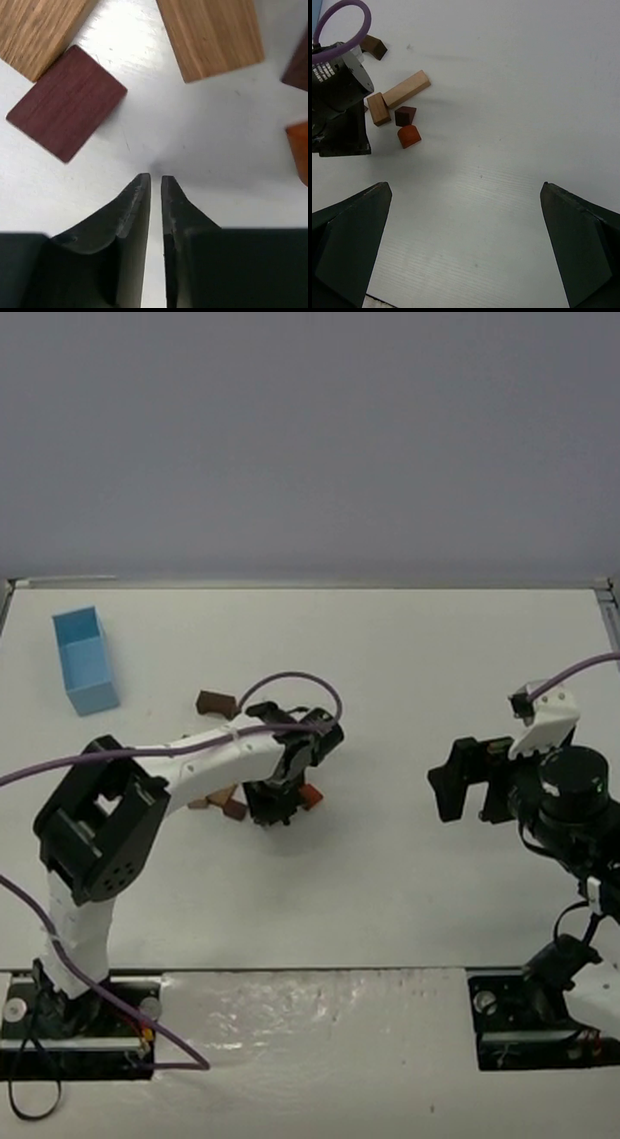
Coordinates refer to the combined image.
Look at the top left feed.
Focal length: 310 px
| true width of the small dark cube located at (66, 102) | 4.1 cm |
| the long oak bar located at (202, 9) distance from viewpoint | 9.5 cm |
